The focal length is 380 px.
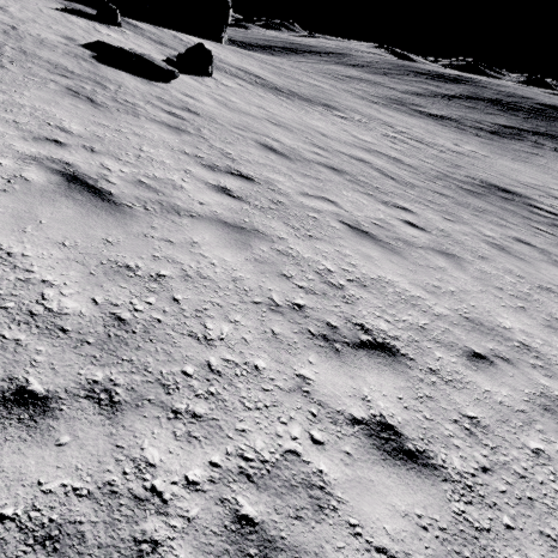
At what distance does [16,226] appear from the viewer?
3.30 metres

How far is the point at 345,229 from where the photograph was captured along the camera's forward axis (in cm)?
627

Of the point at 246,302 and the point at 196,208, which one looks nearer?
the point at 246,302

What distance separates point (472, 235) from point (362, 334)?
6353mm

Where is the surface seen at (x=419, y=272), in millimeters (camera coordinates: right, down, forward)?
(2140, -123, 5787)

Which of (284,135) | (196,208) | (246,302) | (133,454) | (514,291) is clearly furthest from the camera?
(284,135)

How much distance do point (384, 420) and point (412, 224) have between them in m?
5.71

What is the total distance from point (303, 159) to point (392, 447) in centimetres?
795

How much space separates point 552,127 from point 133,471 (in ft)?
169

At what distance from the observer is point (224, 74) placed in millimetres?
19840

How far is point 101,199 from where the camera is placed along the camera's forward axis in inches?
165

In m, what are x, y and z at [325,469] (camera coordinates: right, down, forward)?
(0.28, 1.14, 2.46)

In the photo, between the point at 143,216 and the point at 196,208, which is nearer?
the point at 143,216

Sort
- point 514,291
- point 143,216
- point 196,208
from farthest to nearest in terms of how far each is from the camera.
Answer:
1. point 514,291
2. point 196,208
3. point 143,216

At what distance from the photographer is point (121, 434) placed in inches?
86.6

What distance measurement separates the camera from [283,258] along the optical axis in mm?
4576

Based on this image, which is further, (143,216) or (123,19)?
(123,19)

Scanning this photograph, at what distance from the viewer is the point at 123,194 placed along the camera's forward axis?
14.7 ft

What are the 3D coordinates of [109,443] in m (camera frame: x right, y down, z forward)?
(-0.89, 0.85, 2.14)

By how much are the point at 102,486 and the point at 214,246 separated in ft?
8.69

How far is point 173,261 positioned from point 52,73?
6839mm

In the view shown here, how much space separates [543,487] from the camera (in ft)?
9.82

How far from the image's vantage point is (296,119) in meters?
15.3
